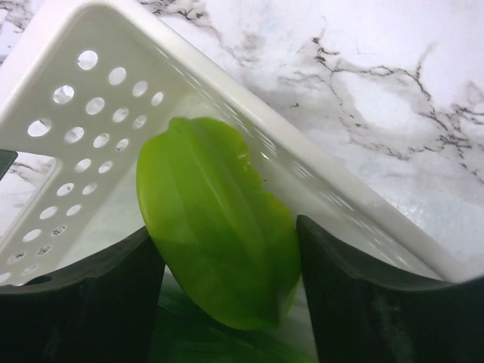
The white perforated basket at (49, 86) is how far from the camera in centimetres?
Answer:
Close to 9.8 centimeters.
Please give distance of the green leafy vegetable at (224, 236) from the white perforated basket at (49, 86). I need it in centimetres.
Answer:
The distance is about 7.8 centimeters.
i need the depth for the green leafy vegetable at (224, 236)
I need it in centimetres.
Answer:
Around 10.6 centimeters.
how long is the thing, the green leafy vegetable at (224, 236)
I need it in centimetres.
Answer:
Estimated 8.9 centimeters.
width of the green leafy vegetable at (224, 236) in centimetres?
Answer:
It's about 4.9 centimeters across.
